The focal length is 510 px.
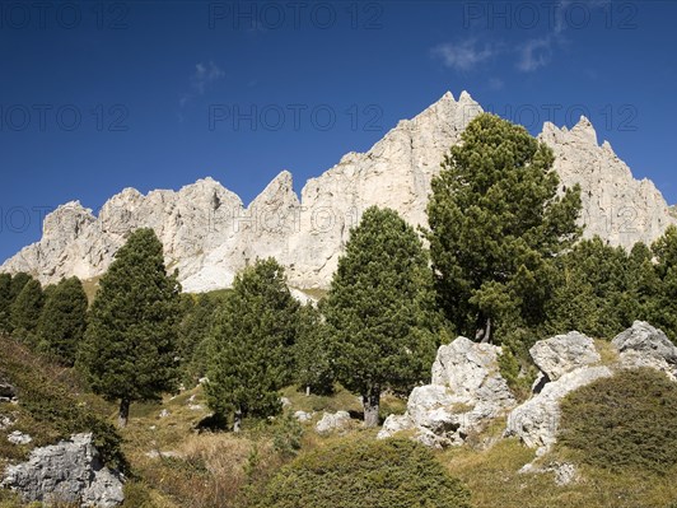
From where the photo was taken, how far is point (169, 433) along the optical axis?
25.8 m

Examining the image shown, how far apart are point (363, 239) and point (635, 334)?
15.5 meters

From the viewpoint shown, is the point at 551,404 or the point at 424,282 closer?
the point at 551,404

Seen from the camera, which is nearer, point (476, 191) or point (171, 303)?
point (476, 191)

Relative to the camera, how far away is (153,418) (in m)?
46.5

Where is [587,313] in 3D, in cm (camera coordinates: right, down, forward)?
(1948, 469, 3992)

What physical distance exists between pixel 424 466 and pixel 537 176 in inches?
683

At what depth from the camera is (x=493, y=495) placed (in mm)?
14169

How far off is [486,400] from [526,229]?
883 centimetres

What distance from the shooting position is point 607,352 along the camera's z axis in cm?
1951

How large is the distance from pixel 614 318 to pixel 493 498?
31.9 metres

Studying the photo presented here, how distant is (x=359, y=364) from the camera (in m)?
28.4

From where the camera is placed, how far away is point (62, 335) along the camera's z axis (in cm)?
5548

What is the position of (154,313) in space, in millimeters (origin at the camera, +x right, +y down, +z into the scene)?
(-11449, 3726, 31464)

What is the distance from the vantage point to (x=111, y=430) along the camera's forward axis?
15.7 metres

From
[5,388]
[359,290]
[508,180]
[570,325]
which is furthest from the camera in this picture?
[570,325]

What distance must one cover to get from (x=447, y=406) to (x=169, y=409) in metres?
38.9

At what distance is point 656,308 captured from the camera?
24.9 meters

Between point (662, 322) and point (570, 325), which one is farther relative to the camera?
point (570, 325)

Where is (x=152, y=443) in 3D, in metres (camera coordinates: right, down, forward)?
(-7.89, 8.02, 21.37)

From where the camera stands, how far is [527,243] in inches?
954

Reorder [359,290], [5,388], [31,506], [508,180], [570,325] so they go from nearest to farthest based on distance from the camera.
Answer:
[31,506] < [5,388] < [508,180] < [359,290] < [570,325]

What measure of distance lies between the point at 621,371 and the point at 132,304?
26.2 metres
